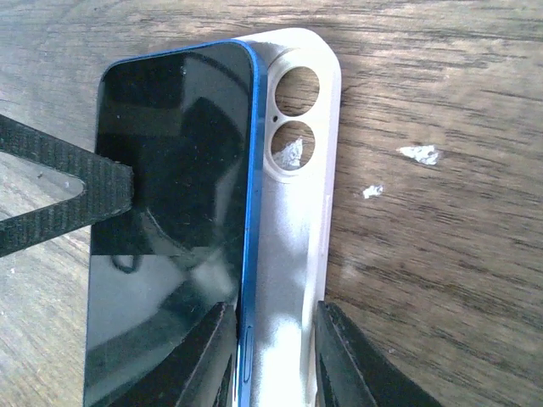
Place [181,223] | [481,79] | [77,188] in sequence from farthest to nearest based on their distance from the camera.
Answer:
[77,188] > [181,223] > [481,79]

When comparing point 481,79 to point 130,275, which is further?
point 130,275

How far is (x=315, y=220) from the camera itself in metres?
0.099

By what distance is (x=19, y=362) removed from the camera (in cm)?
19.2

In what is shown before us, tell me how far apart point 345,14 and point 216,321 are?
9.7cm

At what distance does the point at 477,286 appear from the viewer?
8.7cm

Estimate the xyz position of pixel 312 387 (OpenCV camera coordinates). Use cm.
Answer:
(1.3, 5.6, 10.1)

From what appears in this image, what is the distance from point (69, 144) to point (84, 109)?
0.070 m

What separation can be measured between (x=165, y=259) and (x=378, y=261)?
0.069 meters

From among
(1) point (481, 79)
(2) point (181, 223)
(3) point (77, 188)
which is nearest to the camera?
(1) point (481, 79)

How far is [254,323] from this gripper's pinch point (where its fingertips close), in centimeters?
1.0

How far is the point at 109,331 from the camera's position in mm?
121

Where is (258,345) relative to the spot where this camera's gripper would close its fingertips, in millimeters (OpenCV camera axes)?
(-5, 12, 13)

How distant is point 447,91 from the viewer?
0.293ft

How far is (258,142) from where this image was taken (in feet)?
0.325

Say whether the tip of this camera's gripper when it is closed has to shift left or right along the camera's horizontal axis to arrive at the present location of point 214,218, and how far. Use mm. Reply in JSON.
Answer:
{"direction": "left", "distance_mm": 19}

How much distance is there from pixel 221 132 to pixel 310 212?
3.7 cm

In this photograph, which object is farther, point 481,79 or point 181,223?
point 181,223

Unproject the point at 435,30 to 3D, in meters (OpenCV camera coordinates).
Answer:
(0.046, -0.048, 0.091)

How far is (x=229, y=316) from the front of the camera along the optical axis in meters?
0.088

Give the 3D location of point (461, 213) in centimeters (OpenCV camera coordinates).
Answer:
(5.1, 0.3, 8.8)

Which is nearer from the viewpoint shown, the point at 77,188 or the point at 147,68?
the point at 147,68

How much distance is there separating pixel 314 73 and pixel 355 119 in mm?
21

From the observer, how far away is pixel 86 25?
6.33 inches

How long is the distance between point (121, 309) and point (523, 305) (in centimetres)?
12.3

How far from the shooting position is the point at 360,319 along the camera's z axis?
0.330ft

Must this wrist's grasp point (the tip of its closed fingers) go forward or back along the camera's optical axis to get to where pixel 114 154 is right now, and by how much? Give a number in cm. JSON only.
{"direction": "forward", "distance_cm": 2.7}
